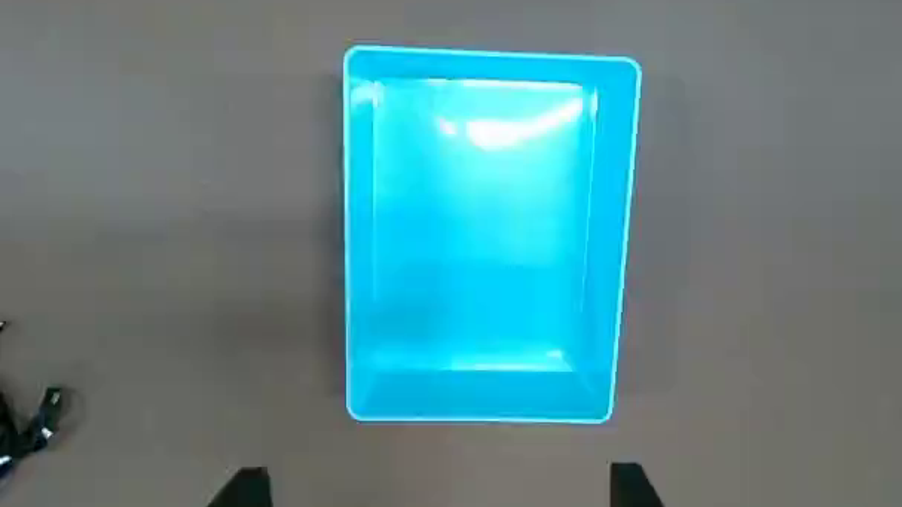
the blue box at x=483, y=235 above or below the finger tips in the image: above
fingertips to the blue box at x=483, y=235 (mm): 435
